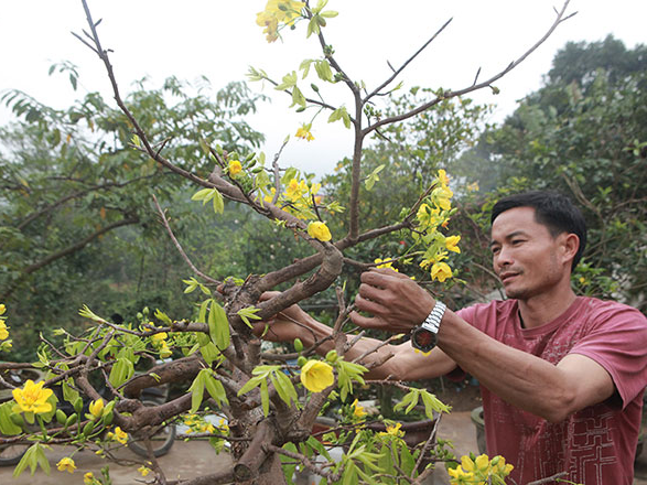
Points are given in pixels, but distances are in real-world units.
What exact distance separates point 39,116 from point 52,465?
3251 millimetres

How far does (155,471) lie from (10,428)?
0.45m

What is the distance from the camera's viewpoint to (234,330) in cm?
109

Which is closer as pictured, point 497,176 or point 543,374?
point 543,374

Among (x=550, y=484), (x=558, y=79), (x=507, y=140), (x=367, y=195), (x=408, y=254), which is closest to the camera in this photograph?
(x=408, y=254)

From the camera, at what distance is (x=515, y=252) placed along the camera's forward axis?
1.59m

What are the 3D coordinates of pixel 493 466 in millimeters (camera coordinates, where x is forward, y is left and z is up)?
(1074, -404, -534)

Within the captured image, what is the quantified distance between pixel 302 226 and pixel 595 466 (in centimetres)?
117

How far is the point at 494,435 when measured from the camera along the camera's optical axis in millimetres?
1625

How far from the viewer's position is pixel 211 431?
1631 millimetres

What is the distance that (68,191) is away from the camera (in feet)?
15.9

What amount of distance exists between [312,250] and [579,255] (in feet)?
14.1

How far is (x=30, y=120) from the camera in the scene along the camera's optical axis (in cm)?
396

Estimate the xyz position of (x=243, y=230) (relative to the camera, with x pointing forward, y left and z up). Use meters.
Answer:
(6.38, 1.12, 0.16)

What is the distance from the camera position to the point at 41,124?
3999mm

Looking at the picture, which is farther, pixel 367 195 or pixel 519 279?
pixel 367 195

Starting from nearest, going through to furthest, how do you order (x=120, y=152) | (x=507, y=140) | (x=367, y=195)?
(x=120, y=152) < (x=367, y=195) < (x=507, y=140)

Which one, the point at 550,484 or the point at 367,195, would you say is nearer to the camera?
the point at 550,484

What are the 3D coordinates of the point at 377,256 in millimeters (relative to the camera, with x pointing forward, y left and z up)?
(4510, -539, -137)

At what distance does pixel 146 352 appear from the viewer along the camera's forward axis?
1.20m

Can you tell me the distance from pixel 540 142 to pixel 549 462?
5.39 m

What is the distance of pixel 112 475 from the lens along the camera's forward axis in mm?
4208

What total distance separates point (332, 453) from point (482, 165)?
13.6 metres
